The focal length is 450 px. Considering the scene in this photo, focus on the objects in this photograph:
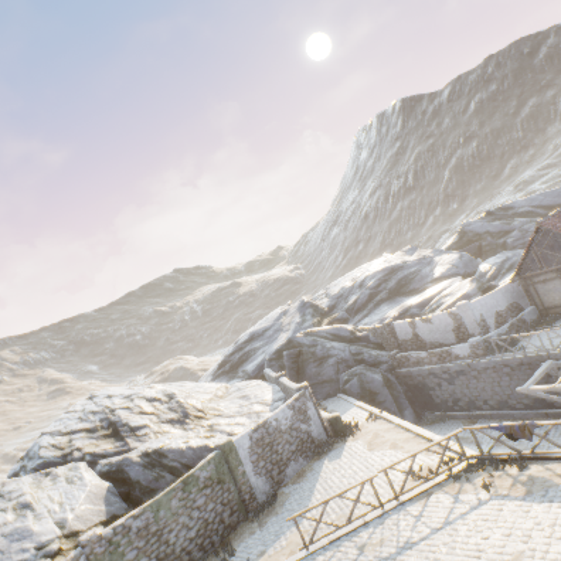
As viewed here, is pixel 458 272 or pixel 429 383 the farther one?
pixel 458 272

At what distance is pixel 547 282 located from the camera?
29.1m

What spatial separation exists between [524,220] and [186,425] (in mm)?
38057

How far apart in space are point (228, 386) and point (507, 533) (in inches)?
1045

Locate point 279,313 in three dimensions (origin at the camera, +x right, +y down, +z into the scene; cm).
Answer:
(-25, 323, 4417)

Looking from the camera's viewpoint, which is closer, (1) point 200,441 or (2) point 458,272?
(1) point 200,441

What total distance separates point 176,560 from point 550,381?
19.9 meters

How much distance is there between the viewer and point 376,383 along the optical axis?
31422mm

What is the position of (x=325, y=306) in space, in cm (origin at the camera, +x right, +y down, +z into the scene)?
(428, 263, 4604)

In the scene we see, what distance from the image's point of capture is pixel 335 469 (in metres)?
20.8

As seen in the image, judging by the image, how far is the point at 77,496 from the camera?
18.0 m

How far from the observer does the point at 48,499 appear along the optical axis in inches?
698

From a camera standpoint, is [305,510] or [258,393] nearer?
[305,510]

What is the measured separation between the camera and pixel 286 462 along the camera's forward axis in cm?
2186

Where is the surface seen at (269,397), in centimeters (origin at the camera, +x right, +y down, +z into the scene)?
(-81, 757, 2969)

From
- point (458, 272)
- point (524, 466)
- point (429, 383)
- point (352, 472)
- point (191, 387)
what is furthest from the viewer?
point (458, 272)

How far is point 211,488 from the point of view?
18.8m

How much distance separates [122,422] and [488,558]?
65.1ft

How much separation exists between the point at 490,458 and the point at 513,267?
27832 millimetres

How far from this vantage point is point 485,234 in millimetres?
47207

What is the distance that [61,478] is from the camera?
63.6 ft

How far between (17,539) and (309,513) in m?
10.6

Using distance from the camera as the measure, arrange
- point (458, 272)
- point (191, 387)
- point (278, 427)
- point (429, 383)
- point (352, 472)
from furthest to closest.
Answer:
point (458, 272)
point (191, 387)
point (429, 383)
point (278, 427)
point (352, 472)
